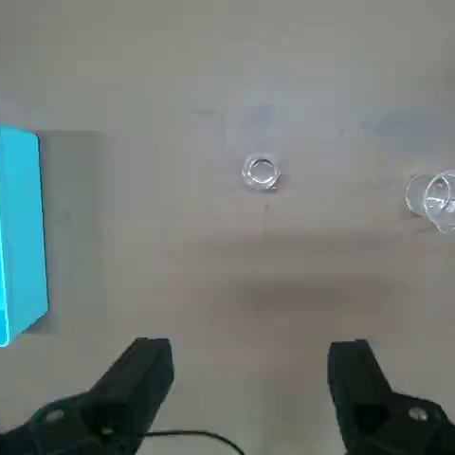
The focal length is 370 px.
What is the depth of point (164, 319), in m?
0.623
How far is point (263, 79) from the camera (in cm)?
54.8
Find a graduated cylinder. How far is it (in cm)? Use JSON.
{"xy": [445, 200], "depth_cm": 56.8}
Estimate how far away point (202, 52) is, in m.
0.545
